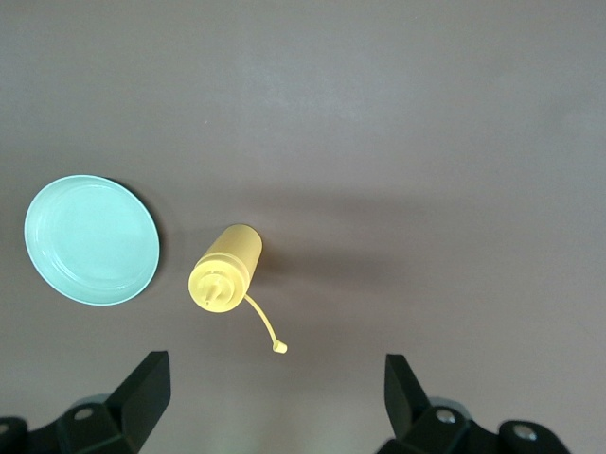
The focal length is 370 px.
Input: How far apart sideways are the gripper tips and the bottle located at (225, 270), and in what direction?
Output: 0.072 m to the left or so.
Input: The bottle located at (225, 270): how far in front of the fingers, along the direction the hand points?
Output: Estimated 0.228 m.
